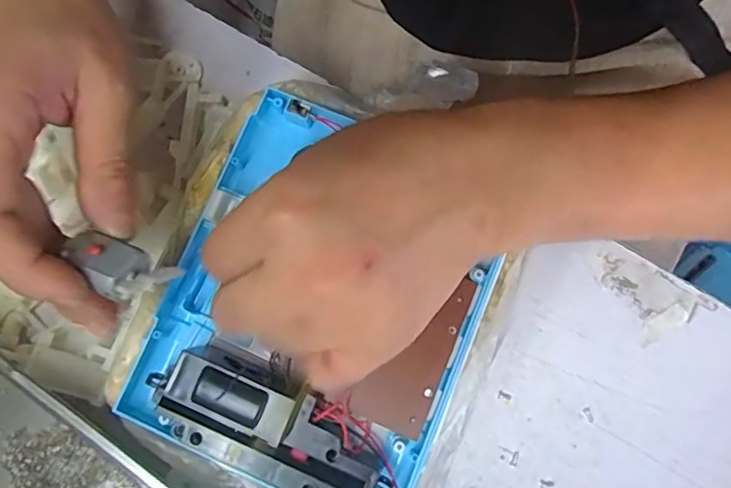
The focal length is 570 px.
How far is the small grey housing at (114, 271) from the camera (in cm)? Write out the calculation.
Edges: (69, 238), (159, 285)
True size ≈ 3.5 cm
Apparent size = √((159 - 69)² + (285 - 238)²) = 102 px
Distance from the camera = focal length × true size / apparent size = 570 × 3.5 / 102 = 19.6 cm
